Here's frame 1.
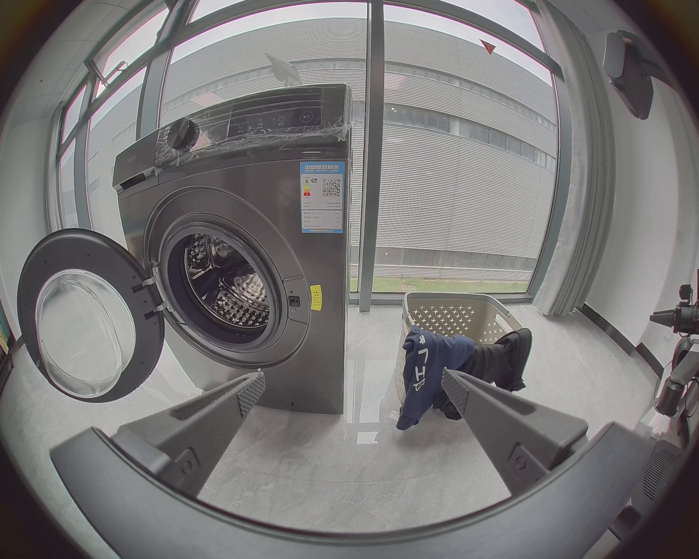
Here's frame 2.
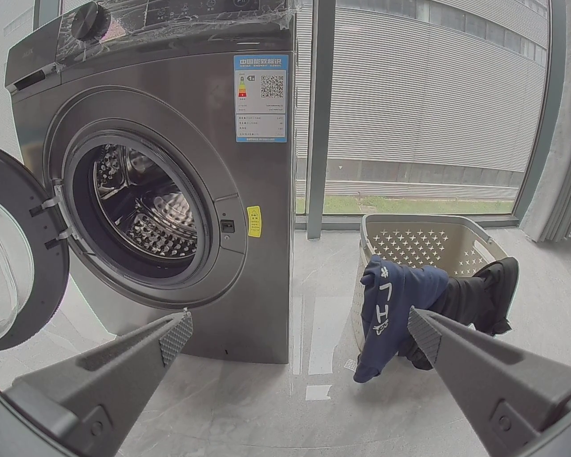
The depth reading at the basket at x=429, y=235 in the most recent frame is 652 mm.
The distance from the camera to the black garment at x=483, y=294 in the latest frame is 421 mm.
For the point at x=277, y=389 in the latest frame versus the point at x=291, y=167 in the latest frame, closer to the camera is the point at x=291, y=167 in the latest frame.
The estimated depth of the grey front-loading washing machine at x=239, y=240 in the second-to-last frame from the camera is 309 mm.
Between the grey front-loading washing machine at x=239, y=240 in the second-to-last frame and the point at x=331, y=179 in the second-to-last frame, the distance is 194 mm.
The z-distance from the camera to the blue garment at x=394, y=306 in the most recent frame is 426 mm.
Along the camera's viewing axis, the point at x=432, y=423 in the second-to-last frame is 520 mm out.
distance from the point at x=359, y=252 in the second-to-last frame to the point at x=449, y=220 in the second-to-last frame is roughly 601 mm
